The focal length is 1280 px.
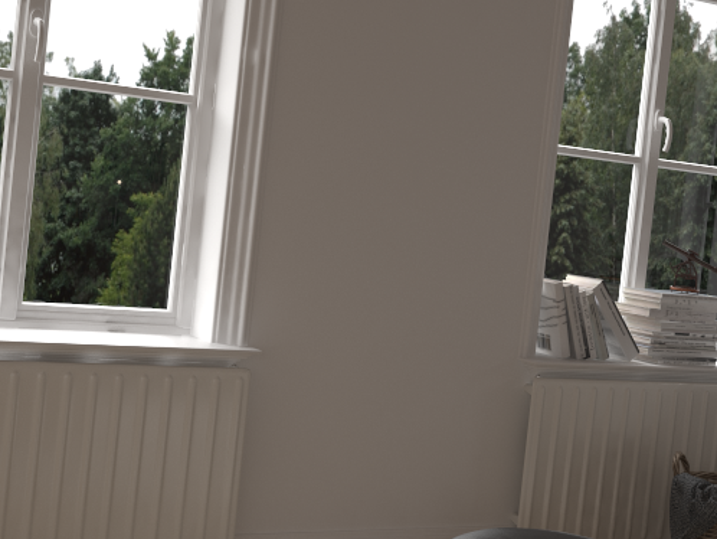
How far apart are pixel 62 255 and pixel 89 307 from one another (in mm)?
160

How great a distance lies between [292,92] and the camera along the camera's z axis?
347 centimetres

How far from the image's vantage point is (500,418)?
3943mm

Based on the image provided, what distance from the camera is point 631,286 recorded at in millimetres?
4412

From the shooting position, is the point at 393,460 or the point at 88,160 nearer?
the point at 88,160

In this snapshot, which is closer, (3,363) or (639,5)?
(3,363)

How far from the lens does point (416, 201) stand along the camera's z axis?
146 inches

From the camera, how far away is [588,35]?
4.24 m

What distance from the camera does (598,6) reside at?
4252 mm

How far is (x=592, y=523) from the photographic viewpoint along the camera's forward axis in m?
4.07

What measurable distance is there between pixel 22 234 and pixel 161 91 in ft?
1.81

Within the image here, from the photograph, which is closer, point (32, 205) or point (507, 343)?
point (32, 205)

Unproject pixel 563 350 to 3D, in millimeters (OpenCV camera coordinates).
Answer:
(632, 251, 4021)

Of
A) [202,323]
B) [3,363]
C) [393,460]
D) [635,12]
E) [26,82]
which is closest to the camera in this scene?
[3,363]

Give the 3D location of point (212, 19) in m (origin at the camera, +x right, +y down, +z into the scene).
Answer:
(-0.41, -0.69, 3.51)

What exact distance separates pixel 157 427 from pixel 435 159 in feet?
3.71

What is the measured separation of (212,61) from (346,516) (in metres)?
1.35

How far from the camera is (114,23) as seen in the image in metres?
3.40

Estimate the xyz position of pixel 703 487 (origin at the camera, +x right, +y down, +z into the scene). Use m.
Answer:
(0.99, 0.63, 3.79)

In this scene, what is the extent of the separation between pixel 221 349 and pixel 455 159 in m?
0.94

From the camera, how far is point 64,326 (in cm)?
338

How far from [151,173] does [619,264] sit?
1731 mm

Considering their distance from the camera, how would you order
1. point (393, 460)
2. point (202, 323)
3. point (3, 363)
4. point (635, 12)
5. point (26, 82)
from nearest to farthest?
point (3, 363)
point (26, 82)
point (202, 323)
point (393, 460)
point (635, 12)
